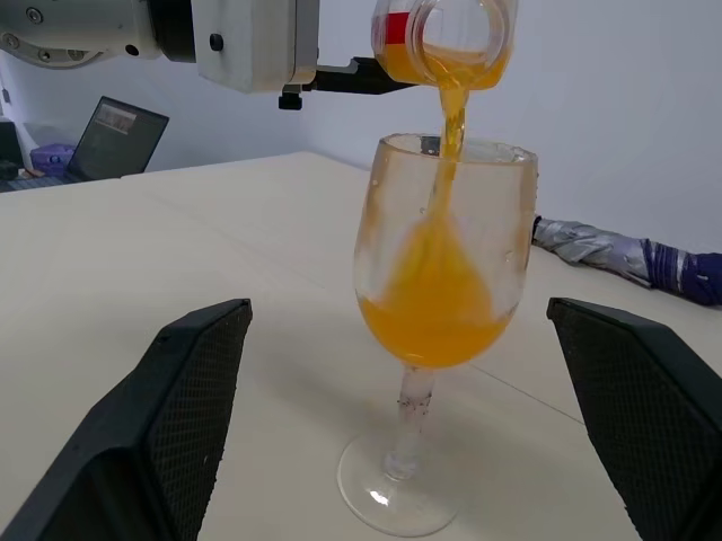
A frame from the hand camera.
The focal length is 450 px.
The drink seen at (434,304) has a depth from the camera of 165 mm.
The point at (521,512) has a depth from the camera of 227 mm.
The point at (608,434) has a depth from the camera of 79 mm.
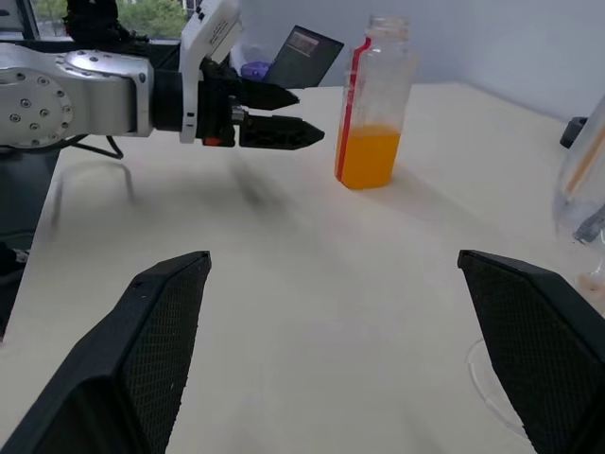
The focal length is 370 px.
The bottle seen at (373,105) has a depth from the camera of 346 mm.
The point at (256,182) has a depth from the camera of 390 mm.
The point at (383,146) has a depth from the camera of 374 mm.
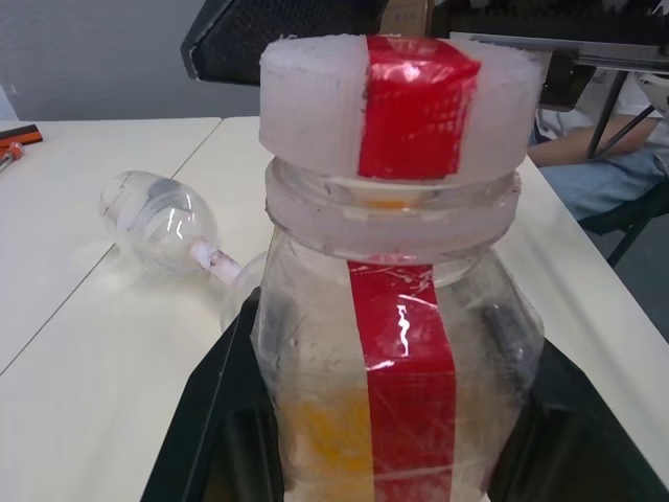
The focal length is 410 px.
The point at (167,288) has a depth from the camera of 301 mm.
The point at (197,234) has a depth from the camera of 269 mm.
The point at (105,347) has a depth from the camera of 257 mm.
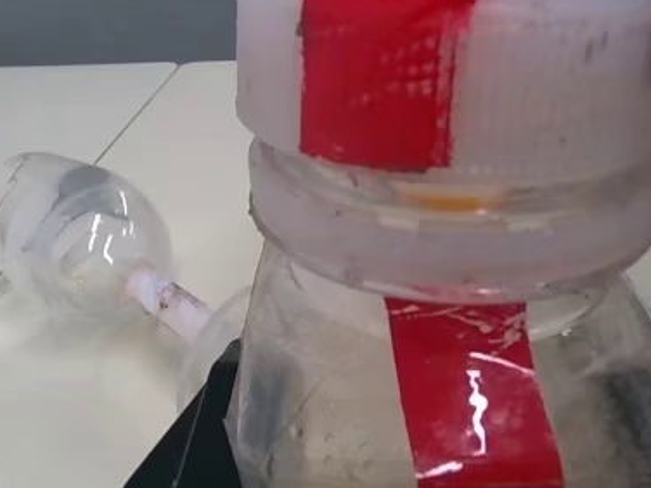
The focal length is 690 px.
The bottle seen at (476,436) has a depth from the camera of 54 mm.
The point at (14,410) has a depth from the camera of 277 mm.
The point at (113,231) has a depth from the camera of 279 mm.
